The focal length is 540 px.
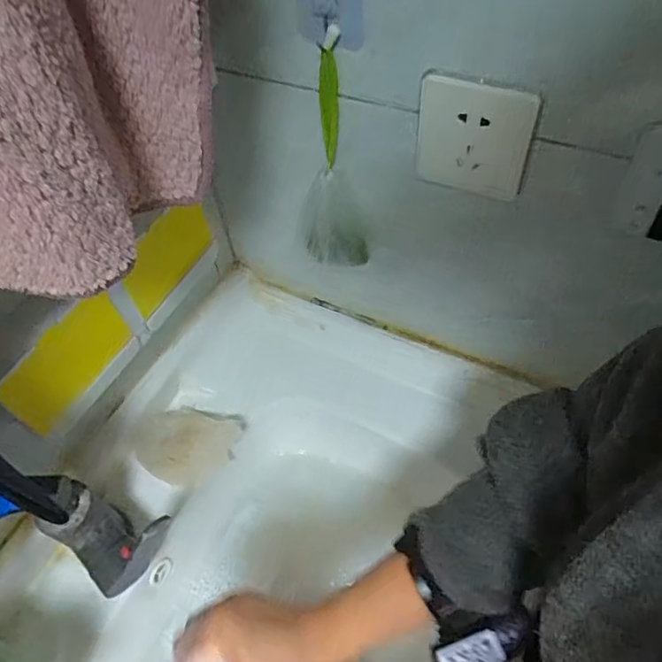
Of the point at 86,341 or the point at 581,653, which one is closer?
the point at 581,653

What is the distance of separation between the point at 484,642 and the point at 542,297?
313 millimetres

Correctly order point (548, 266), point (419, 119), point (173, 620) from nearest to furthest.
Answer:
point (419, 119) → point (548, 266) → point (173, 620)

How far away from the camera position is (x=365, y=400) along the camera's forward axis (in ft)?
2.15

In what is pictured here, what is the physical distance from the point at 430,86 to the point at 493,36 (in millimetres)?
52

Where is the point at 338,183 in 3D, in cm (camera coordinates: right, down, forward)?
(0.7, -13.9, 50.6)

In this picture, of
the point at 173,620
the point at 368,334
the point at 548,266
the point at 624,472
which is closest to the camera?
the point at 624,472

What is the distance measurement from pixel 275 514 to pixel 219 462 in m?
0.10

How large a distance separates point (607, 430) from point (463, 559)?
13.0cm

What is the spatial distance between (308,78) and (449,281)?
0.809 ft

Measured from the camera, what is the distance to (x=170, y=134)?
30.6 cm

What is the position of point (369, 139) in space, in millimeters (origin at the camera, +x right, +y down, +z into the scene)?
(33, -163, 456)

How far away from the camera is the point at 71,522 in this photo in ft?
1.51

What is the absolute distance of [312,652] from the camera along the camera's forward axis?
348 mm

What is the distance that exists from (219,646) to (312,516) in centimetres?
29.9

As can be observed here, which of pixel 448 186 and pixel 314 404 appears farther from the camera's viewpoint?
pixel 314 404

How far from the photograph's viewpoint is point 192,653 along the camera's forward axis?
34.9cm

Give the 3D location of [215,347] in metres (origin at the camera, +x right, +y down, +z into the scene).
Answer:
(-0.150, 0.021, 0.694)

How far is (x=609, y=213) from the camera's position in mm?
406

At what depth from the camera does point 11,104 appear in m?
0.20

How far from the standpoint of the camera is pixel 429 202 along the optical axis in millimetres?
478

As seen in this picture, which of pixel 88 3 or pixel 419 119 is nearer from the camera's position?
pixel 88 3

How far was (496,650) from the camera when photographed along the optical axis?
0.34 meters
